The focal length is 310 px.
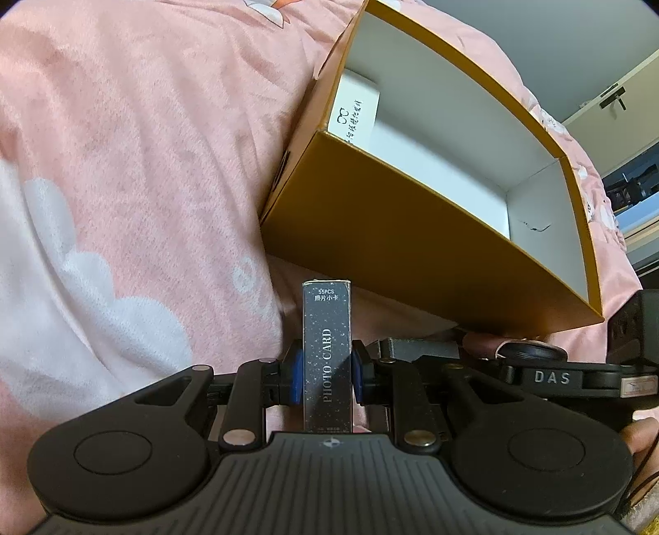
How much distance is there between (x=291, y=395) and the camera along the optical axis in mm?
101

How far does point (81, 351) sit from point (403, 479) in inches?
4.54

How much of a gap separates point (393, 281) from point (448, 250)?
0.179ft

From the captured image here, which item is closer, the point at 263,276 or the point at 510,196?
the point at 263,276

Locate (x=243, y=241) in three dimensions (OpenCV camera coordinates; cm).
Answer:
(-4.4, -1.7, 15.2)

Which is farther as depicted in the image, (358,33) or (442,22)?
(442,22)

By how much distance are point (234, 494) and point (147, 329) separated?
0.086 meters

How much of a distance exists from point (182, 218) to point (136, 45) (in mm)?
113

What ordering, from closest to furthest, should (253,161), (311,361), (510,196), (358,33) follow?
(311,361) → (253,161) → (358,33) → (510,196)

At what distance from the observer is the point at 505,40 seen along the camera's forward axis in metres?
1.239

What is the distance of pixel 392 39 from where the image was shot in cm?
22.0

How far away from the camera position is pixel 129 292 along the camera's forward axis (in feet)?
0.338

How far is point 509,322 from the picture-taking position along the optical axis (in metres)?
0.239

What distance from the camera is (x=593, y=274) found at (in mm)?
227

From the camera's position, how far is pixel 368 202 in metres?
0.136

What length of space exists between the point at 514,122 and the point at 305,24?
26.3 centimetres

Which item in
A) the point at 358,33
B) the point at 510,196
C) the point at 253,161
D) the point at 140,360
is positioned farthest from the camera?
the point at 510,196

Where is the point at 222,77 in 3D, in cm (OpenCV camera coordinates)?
(-7.8, -14.3, 17.9)

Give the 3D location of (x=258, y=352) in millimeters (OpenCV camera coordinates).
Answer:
(-36, 38, 147)

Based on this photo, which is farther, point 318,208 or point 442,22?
point 442,22

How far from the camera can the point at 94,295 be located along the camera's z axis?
9.1 cm

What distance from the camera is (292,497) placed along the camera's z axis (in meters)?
0.044

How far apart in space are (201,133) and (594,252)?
14.11 inches
